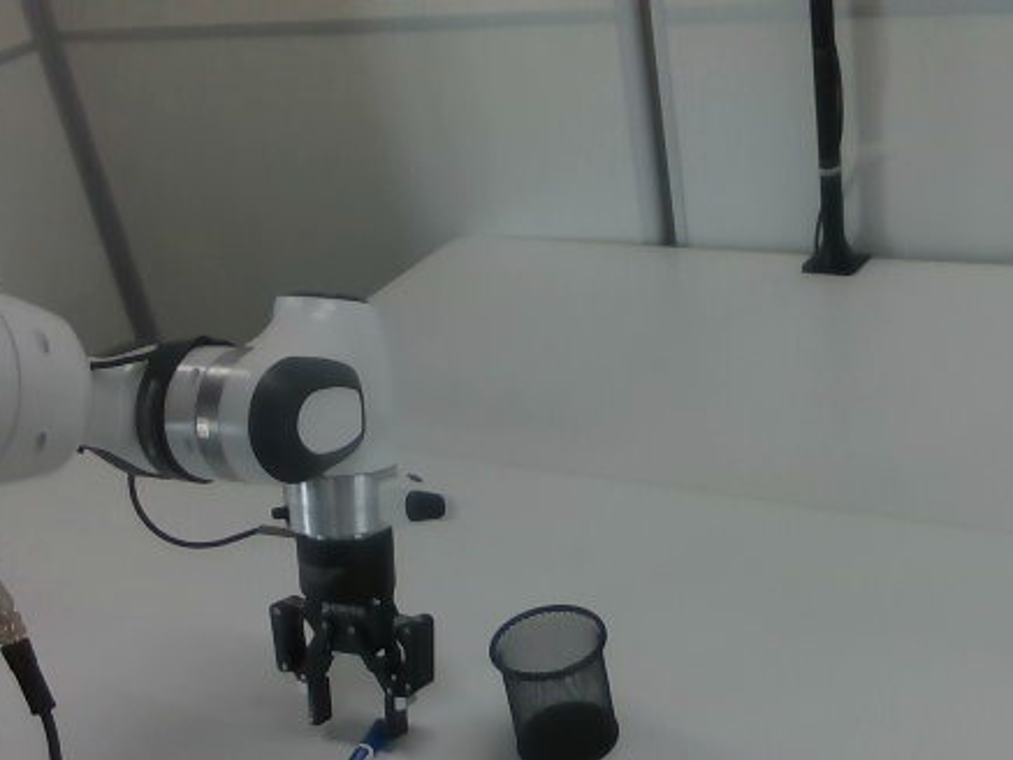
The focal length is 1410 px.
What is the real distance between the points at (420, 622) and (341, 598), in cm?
6.3
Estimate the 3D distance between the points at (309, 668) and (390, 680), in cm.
7.9
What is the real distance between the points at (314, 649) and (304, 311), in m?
0.278
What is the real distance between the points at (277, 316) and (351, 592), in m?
0.216
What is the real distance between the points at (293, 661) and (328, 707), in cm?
5.0
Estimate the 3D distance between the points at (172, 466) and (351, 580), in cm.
16.1
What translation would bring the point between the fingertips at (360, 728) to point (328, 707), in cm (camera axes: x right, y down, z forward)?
-3.0, -1.5, 1.6
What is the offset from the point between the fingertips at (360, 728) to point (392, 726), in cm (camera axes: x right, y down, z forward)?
3.2, -0.5, -3.0
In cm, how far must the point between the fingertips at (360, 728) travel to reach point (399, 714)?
5.1
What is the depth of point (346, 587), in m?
1.082
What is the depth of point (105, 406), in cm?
96.6
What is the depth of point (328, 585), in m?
1.082
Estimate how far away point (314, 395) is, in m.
0.971
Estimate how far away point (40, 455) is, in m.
0.767
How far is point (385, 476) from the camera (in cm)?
107.8
